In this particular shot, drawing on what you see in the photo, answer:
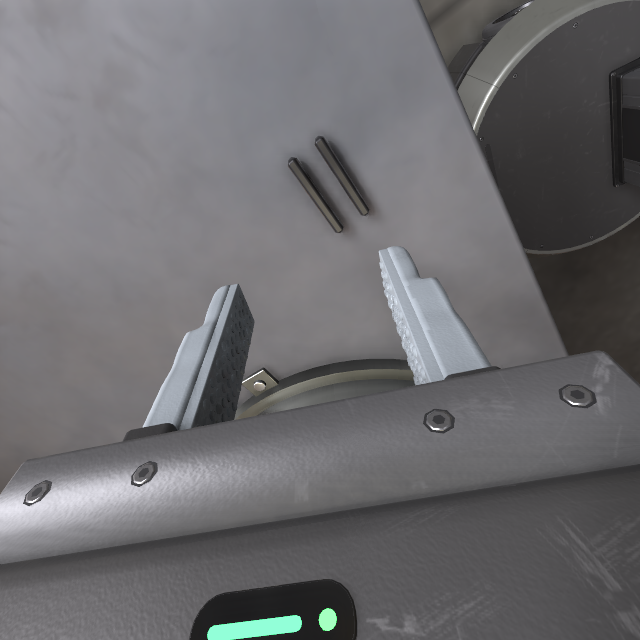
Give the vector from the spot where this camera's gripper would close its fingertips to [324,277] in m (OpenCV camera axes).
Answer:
(0.006, -0.015, 0.093)

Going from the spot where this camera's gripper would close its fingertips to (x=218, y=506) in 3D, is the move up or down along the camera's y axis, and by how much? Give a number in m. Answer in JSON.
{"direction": "down", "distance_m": 0.041}

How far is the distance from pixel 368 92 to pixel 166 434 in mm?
187

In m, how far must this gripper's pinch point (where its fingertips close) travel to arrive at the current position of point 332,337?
0.124

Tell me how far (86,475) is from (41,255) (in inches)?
8.71

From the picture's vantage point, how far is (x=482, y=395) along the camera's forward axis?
0.060 m

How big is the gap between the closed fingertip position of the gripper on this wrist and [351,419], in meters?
0.095

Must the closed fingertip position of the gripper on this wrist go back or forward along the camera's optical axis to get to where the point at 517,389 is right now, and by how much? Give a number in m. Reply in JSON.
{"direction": "back", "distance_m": 0.093}

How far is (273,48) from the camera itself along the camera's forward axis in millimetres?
176

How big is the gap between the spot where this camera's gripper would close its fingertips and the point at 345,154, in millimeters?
94

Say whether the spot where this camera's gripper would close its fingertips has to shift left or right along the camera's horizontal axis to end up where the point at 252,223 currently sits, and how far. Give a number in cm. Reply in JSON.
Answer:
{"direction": "left", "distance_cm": 3.8}

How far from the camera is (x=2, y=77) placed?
0.180 metres

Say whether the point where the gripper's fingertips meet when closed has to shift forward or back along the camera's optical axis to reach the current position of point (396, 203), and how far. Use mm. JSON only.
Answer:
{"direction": "forward", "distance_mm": 67}

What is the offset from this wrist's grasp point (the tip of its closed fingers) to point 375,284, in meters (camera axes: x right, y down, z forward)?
(0.040, -0.011, 0.097)

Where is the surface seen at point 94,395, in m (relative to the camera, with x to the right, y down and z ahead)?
(-0.182, 0.061, 0.299)

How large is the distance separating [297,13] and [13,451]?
0.407 meters

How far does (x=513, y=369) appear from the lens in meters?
0.063

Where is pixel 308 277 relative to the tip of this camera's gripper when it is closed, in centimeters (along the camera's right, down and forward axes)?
(-0.5, -1.5, 9.3)

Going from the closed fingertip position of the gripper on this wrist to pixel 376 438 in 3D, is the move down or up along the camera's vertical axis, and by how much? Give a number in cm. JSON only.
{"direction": "down", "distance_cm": 3.2}

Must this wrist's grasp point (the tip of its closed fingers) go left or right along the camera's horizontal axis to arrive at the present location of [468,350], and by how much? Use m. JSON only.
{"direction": "right", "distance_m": 0.038}
